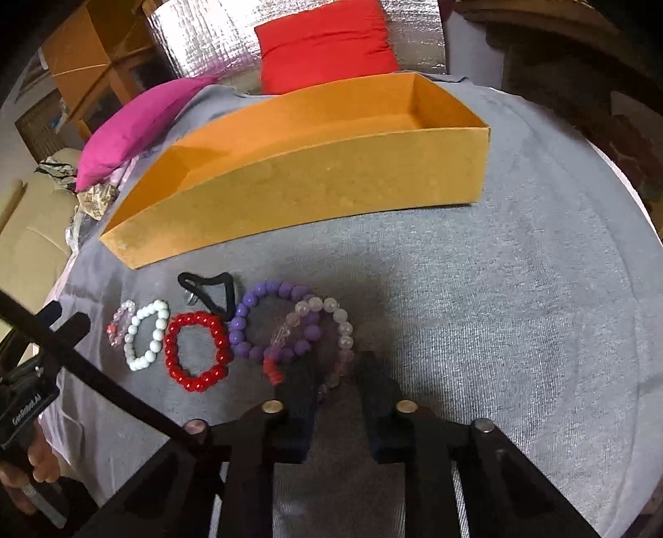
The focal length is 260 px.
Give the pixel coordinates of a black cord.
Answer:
[215,290]

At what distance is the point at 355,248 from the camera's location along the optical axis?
0.550 feet

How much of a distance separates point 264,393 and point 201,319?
0.070m

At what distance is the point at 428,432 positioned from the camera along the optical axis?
0.186 feet

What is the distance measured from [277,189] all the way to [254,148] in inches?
8.16

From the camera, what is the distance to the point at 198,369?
141 millimetres

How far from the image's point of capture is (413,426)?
60mm

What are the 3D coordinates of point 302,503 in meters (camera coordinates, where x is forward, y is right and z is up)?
(0.084, -0.015, -0.111)

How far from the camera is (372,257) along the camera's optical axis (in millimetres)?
161

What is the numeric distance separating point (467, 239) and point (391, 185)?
0.202 ft

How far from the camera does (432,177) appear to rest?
0.150 meters

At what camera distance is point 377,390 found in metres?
0.082

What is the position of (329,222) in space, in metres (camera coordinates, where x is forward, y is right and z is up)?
(0.187, -0.001, 0.035)

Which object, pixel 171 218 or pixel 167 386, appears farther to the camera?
pixel 171 218

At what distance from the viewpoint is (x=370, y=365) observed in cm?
9.8

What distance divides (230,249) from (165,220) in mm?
65

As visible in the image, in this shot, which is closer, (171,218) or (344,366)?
(344,366)

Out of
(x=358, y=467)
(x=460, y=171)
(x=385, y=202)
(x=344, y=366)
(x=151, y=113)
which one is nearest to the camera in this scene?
(x=358, y=467)
